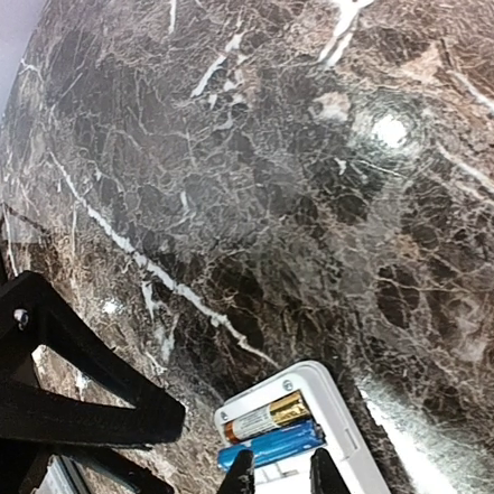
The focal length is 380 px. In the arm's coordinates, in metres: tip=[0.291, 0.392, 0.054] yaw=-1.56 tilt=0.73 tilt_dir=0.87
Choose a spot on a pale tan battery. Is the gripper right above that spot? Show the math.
Pale tan battery: at (289, 409)
Where the gripper would land: (333, 428)
Offset right in the image: about -0.017 m
Offset up in the image: about 0.004 m
Image right, in the arm's axes = (cos(yaw), sin(yaw)) = (cos(-1.56), sin(-1.56)) = (0.011, -1.000)
Image up, in the arm's axes = (-sin(yaw), cos(yaw)) = (1.000, 0.011)
Move = offset right * image right + offset up * image up = -0.017 * (0.011, -1.000) + 0.004 * (1.000, 0.011) = (0.004, 0.017) m
Target = tip + move = (0.291, 0.392) + (0.004, 0.017) = (0.295, 0.409) m
Distance to move = sqrt(0.004^2 + 0.017^2) = 0.017 m
Lined up (within 0.02 m)? 0.017 < 0.02, so yes
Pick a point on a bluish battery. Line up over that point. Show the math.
Bluish battery: at (272, 447)
Where the gripper would land: (333, 428)
Offset right in the image: about -0.021 m
Offset up in the image: about -0.010 m
Image right, in the arm's axes = (cos(yaw), sin(yaw)) = (cos(-1.56), sin(-1.56)) = (0.011, -1.000)
Image up, in the arm's axes = (-sin(yaw), cos(yaw)) = (1.000, 0.011)
Move = offset right * image right + offset up * image up = -0.021 * (0.011, -1.000) + (-0.010) * (1.000, 0.011) = (-0.010, 0.021) m
Target = tip + move = (0.291, 0.392) + (-0.010, 0.021) = (0.281, 0.413) m
Distance to move = sqrt((-0.010)^2 + 0.021^2) = 0.023 m
Lined up already (within 0.02 m)? 0.023 >= 0.02, so no
